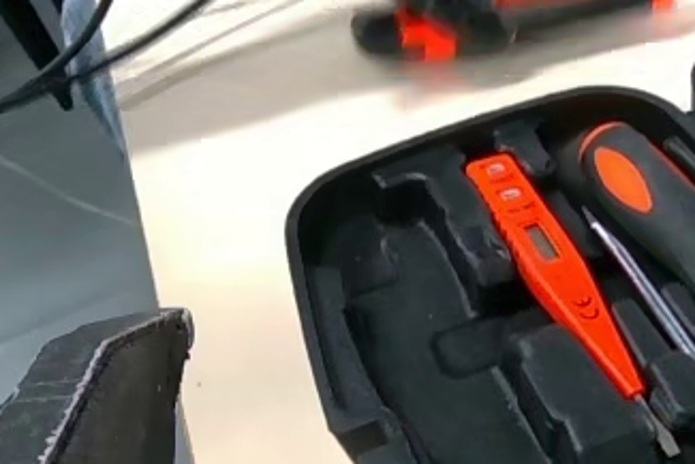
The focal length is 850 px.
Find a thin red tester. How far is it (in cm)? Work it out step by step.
Position in the image: (557, 264)
Endpoints: (530, 294), (586, 262)
Apparent size = sqrt((586 - 530)^2 + (294 - 262)^2) = 64 px
Physical size: about 1.9 cm
Distance from the camera = focal length * physical size / apparent size = 850 * 1.9 / 64 = 25.2 cm
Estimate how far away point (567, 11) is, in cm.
35.4
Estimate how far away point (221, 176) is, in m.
0.336
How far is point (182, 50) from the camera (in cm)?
40.3
